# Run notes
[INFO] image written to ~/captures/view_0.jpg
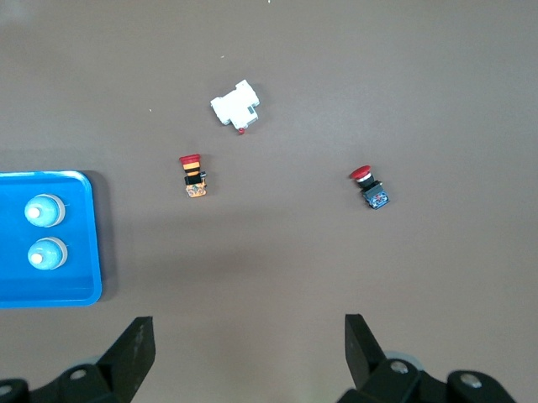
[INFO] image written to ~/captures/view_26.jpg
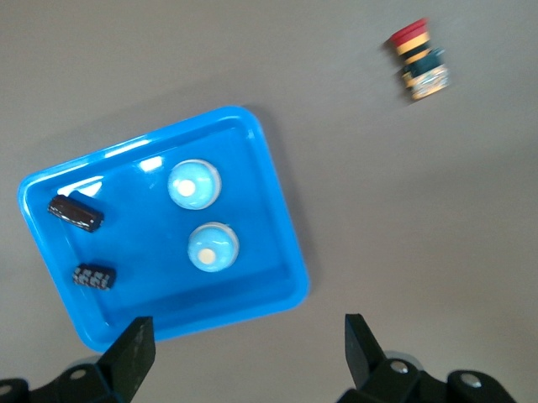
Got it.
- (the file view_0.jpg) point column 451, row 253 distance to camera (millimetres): 634
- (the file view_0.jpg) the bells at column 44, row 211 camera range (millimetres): 600
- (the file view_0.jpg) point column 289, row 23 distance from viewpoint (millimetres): 586
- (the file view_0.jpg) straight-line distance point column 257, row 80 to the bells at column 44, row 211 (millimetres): 465
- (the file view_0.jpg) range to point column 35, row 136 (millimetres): 619
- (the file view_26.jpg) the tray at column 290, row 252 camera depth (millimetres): 400
